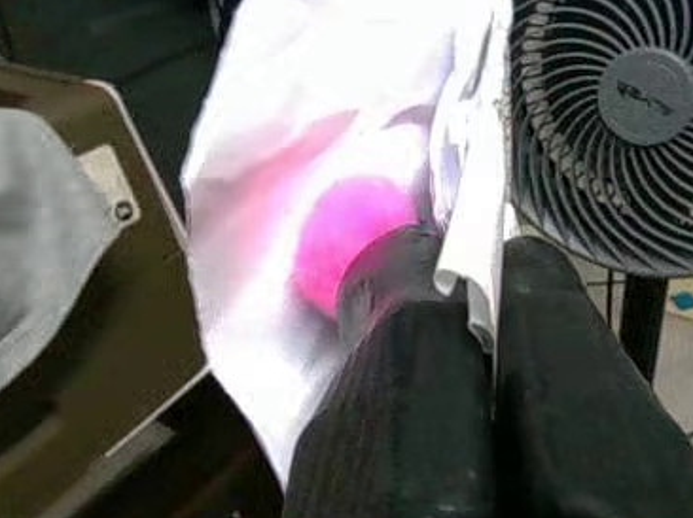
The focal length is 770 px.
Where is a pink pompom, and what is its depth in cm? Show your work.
Location: (356, 210)
Edge pixels: (298, 289), (391, 184)
Span in the image = √((391 − 298)² + (289 − 184)²) = 140 px
Physical span ≈ 2.1 cm
Depth = focal length × physical span ÷ span in the image = 770 × 2.1 ÷ 140 = 11.6 cm
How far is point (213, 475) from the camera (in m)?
0.56
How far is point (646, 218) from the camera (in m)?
0.52
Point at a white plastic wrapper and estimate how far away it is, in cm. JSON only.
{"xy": [364, 63], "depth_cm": 11.8}
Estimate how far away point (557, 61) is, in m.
0.51
